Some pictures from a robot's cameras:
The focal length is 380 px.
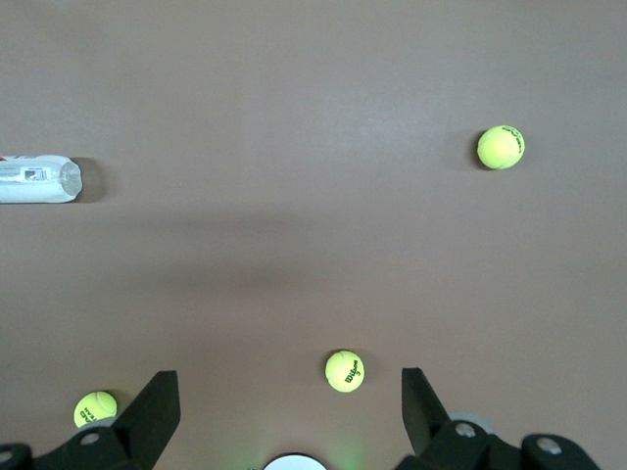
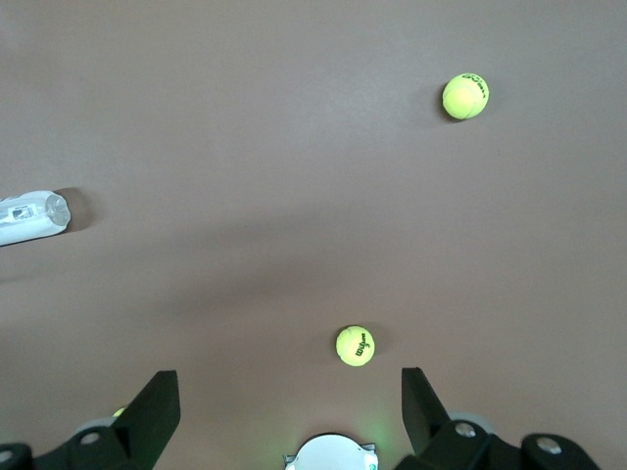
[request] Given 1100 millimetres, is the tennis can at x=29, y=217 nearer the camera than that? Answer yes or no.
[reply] Yes
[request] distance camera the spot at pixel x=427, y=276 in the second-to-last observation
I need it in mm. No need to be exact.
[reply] 671 millimetres.
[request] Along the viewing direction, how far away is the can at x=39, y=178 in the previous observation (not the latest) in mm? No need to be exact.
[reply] Depth: 573 millimetres.
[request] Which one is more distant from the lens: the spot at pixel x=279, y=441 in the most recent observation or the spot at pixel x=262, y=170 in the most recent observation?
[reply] The spot at pixel x=279, y=441 in the most recent observation, it's more distant.
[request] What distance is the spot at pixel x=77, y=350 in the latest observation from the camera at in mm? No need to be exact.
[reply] It's roughly 725 millimetres from the lens.
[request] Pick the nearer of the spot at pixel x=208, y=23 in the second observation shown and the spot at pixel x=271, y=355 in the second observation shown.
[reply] Going with the spot at pixel x=208, y=23 in the second observation shown.
